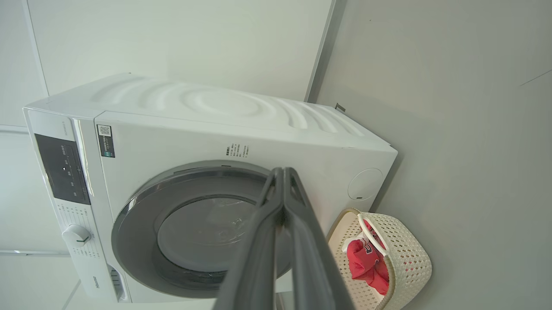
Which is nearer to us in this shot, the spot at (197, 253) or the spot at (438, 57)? The spot at (438, 57)
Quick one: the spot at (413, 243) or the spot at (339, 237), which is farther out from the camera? The spot at (339, 237)
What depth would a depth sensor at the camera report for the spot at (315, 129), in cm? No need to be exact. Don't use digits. Fifty-four centimetres
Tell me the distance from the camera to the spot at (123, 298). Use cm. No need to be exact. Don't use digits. Fifty-eight centimetres
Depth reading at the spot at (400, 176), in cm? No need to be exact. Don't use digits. Fifty-five centimetres
